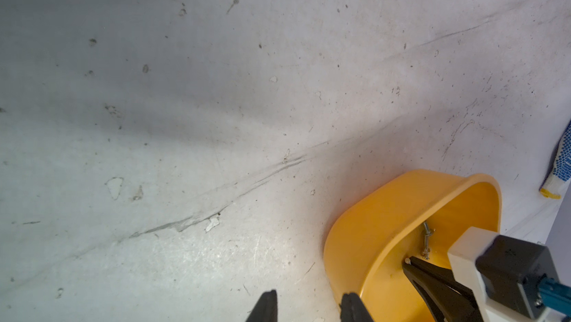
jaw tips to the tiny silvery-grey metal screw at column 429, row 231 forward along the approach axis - 15.0 centimeters
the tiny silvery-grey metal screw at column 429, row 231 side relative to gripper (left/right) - right
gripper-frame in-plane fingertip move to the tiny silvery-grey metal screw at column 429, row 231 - right 13.5 centimeters and down 8.8 centimeters
